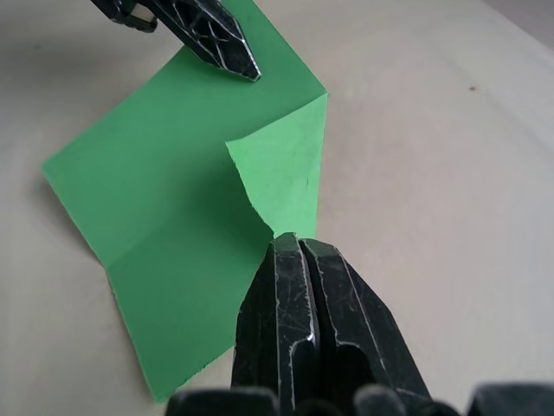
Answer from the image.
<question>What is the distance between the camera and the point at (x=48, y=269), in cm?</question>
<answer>16.6 centimetres</answer>
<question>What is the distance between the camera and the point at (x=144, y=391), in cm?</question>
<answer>13.6 centimetres</answer>
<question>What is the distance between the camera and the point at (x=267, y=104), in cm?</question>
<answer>16.7 centimetres</answer>
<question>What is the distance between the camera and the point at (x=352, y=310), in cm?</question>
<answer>6.4 centimetres</answer>
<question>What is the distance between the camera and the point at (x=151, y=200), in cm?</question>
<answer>16.5 centimetres</answer>
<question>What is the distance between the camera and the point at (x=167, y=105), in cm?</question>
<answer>17.5 centimetres</answer>
